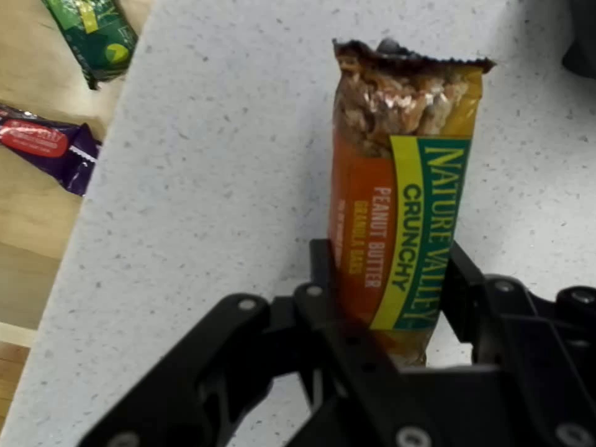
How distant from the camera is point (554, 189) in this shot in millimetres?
234

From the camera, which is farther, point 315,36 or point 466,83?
point 315,36

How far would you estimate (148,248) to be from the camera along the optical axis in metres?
0.202

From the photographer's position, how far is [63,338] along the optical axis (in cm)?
21.0

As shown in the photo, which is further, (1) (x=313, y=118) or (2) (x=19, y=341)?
(2) (x=19, y=341)

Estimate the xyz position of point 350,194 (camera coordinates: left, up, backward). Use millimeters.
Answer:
(-16, 9, -134)

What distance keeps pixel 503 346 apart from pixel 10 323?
0.917 ft

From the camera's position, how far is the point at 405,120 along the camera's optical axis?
0.399ft

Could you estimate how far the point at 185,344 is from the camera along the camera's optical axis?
102 mm

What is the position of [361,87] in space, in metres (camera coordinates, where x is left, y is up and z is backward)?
(-0.017, 0.037, -0.121)

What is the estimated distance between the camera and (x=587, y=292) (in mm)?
124

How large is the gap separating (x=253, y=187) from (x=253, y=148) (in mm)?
17

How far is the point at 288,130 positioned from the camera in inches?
7.68

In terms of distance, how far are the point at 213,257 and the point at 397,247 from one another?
10.1cm

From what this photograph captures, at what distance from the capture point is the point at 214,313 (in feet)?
0.378

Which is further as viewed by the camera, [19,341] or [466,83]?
[19,341]

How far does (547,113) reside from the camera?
8.56 inches

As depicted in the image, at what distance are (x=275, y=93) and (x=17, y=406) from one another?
191 millimetres

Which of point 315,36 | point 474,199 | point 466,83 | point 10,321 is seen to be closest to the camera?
point 466,83

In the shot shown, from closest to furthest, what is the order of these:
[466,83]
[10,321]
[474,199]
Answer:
[466,83], [474,199], [10,321]

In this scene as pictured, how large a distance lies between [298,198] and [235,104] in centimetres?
5.0

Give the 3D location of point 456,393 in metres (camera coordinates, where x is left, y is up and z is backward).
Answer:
(-0.031, -0.033, -0.089)

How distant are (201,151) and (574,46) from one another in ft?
0.562
